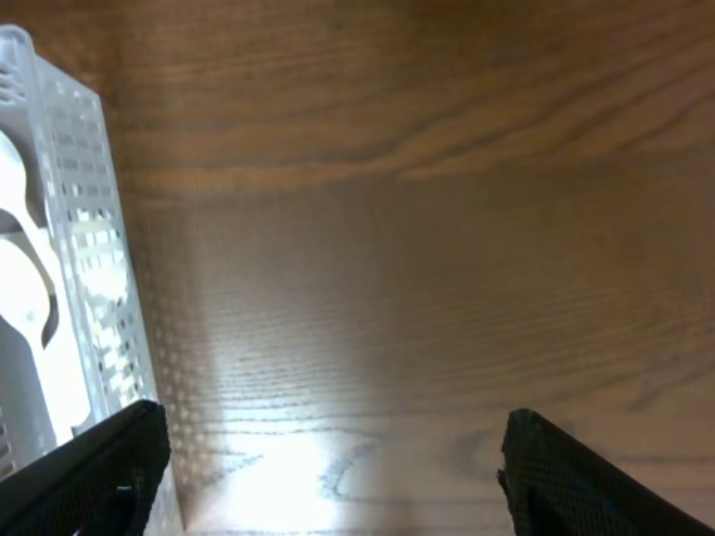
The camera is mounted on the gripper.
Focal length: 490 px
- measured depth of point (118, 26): 29.5 cm
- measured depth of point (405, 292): 32.9 cm
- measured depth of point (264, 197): 31.5 cm
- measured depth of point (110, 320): 27.5 cm
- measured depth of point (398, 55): 30.7 cm
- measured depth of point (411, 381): 33.9 cm
